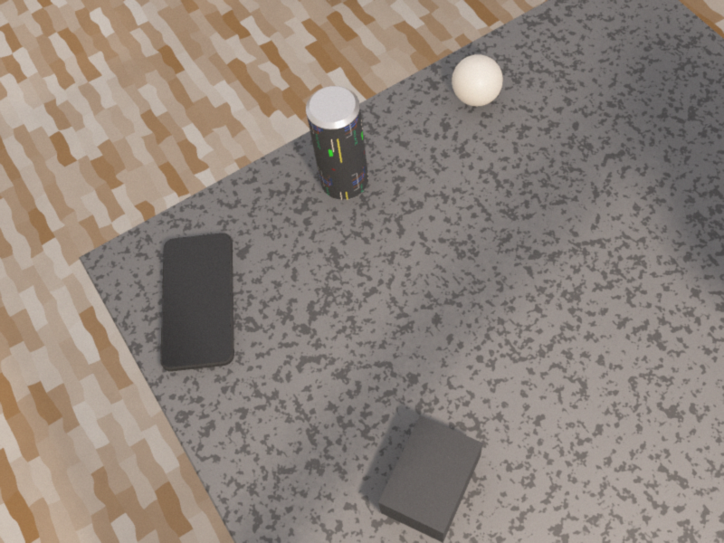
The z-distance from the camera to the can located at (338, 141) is 854mm.
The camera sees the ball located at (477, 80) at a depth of 952mm.
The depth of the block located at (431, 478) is 758mm.
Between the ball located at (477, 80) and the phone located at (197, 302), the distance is 386mm.
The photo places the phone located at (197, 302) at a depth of 894mm.
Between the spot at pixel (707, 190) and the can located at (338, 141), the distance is 398mm.
